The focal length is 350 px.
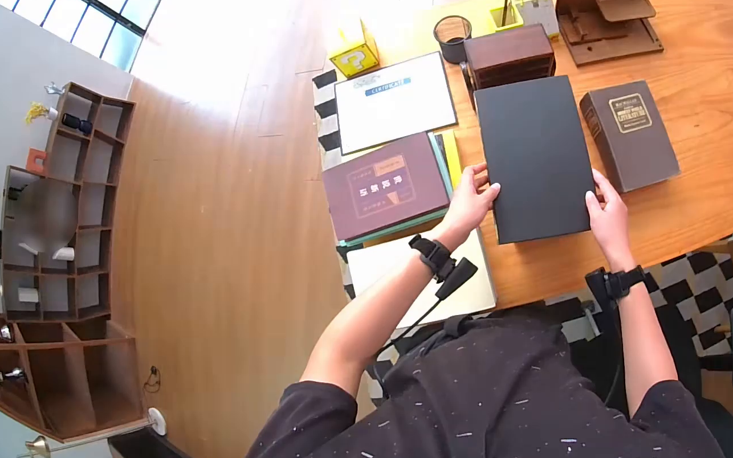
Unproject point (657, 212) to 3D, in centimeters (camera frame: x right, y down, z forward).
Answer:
(61.1, -2.1, 55.4)

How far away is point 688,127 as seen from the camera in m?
0.525

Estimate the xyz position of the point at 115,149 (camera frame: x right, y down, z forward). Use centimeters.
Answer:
(-227.1, -62.2, 246.7)

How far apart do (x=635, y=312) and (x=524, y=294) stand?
34.5 cm

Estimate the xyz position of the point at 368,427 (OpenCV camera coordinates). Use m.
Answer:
(-0.004, 0.189, 0.295)

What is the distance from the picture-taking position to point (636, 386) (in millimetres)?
327

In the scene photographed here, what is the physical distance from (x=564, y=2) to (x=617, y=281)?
64.9cm

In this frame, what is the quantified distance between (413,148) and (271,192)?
1.270 metres

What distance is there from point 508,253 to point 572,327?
31.31 inches

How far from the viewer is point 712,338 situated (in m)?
0.941

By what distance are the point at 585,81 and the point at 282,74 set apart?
167.6 centimetres

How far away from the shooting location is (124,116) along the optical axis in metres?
2.514

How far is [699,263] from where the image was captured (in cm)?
101.5

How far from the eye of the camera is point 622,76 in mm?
598

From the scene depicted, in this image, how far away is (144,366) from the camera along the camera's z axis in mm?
2043

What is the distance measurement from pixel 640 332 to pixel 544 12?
701mm

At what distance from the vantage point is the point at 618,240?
15.47 inches

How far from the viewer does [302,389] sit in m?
0.349
